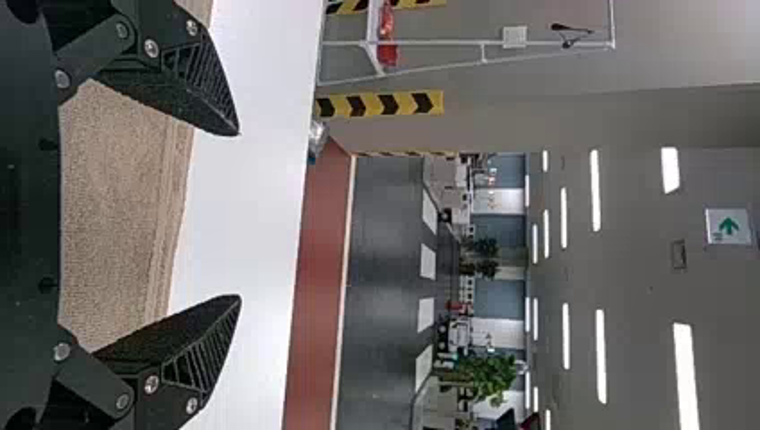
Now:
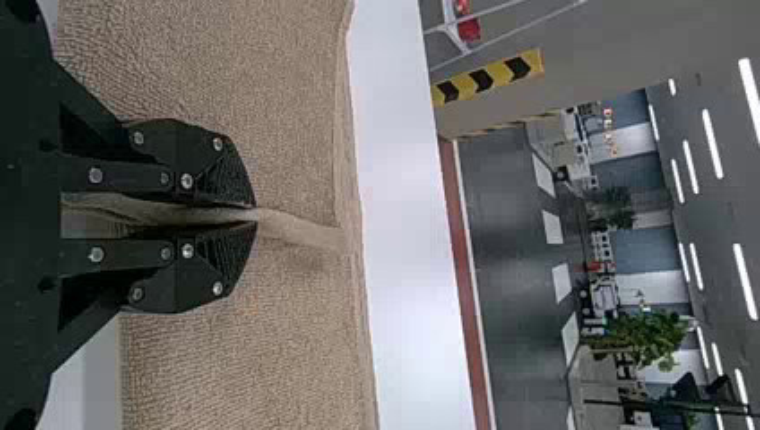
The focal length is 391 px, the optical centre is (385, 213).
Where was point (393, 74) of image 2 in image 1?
[280, 30]
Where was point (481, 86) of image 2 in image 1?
[386, 110]
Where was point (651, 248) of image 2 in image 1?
[505, 297]
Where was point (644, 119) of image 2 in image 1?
[520, 185]
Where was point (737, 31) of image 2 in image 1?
[588, 125]
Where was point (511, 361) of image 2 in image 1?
[364, 380]
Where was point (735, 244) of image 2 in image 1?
[565, 303]
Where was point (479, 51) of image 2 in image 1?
[392, 76]
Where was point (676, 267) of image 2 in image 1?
[520, 318]
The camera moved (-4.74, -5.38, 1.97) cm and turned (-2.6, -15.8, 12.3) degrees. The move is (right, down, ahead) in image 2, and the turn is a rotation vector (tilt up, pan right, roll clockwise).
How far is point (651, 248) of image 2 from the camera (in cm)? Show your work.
Match in image 1: (505, 297)
Lens distortion: small
With the camera's turn undone = (505, 297) rotated by (2.6, 15.8, -12.3) degrees = (652, 246)
Disparity in y = 246 - 248 = -2 px, too small to triangulate
Estimated depth ~ 1223.9 cm
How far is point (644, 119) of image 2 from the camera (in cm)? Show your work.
Match in image 1: (520, 185)
Lens distortion: small
With the camera's turn undone = (520, 185) rotated by (2.6, 15.8, -12.3) degrees = (644, 116)
Disparity in y = 116 - 119 = -3 px, too small to triangulate
Estimated depth ~ 1158.4 cm
